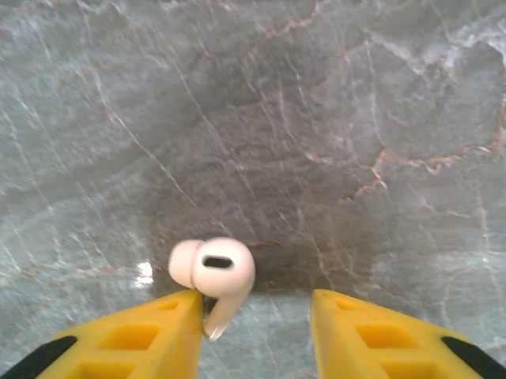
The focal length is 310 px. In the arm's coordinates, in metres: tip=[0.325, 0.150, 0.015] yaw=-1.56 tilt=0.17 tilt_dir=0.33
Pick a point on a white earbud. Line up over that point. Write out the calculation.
White earbud: at (212, 268)
Where the gripper would land: (257, 303)
Error right in the image ≈ -0.011 m
Error up in the image ≈ 0.017 m
Image right, in the arm's axes = (cos(yaw), sin(yaw)) = (cos(-1.56), sin(-1.56)) = (0.011, -1.000)
Image up, in the arm's axes = (-sin(yaw), cos(yaw)) = (1.000, 0.011)
Move = error right * image right + error up * image up = -0.011 * (0.011, -1.000) + 0.017 * (1.000, 0.011) = (0.017, 0.011) m
New position = tip + move = (0.325, 0.150) + (0.017, 0.011) = (0.342, 0.161) m
Distance to move = sqrt(0.017^2 + 0.011^2) = 0.02025 m
Lined up before moving (within 0.02 m)? 0.02025 >= 0.02, so no
